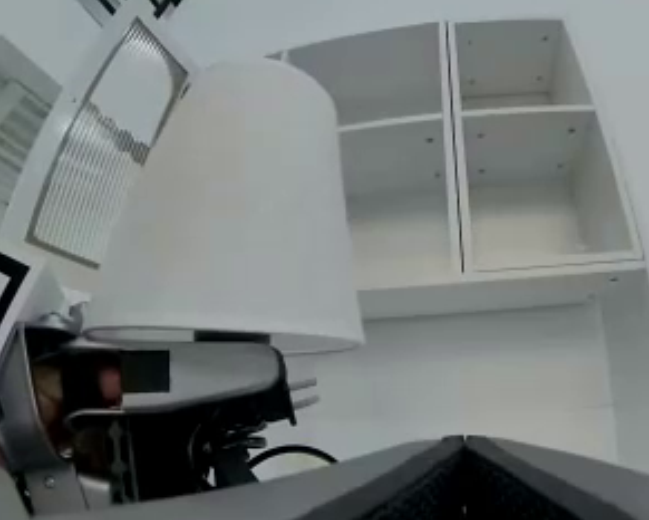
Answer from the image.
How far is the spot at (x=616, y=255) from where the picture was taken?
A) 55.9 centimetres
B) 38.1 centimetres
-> B)
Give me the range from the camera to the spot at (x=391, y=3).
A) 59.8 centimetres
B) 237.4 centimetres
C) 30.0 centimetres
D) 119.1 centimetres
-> D)
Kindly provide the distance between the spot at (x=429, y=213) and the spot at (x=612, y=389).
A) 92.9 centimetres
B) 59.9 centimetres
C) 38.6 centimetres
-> B)
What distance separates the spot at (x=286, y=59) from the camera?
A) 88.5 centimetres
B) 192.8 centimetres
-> A)
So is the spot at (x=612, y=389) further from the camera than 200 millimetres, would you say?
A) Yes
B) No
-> A)
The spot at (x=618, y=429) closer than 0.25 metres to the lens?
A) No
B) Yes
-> A)
